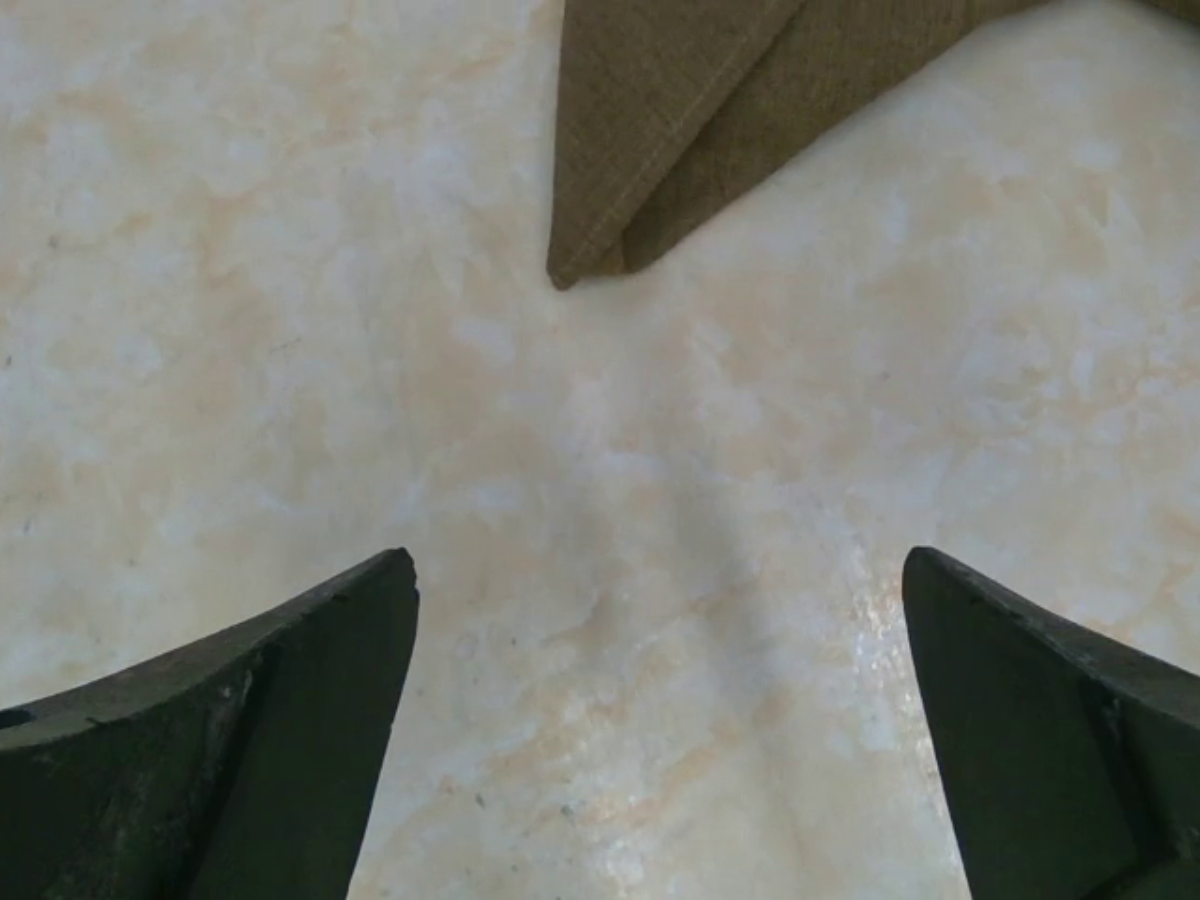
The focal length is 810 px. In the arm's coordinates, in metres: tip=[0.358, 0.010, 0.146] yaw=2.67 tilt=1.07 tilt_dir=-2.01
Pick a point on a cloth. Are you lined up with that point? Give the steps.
Cloth: at (705, 83)
Going straight down, the gripper lands at: (692, 590)
Offset right in the image ~ 0.006 m
Offset up in the image ~ 0.159 m
Image right, in the arm's axes = (cos(yaw), sin(yaw)) = (cos(2.67), sin(2.67)) = (-0.891, 0.454)
Image up, in the arm's axes = (-sin(yaw), cos(yaw)) = (-0.454, -0.891)
Move = offset right * image right + offset up * image up = 0.006 * (-0.891, 0.454) + 0.159 * (-0.454, -0.891) = (-0.078, -0.139) m
Target = tip + move = (0.358, 0.010) + (-0.078, -0.139) = (0.280, -0.129) m
Distance to move = sqrt((-0.078)**2 + (-0.139)**2) = 0.159 m
Lined up (within 0.02 m)? 0.159 >= 0.02, so no
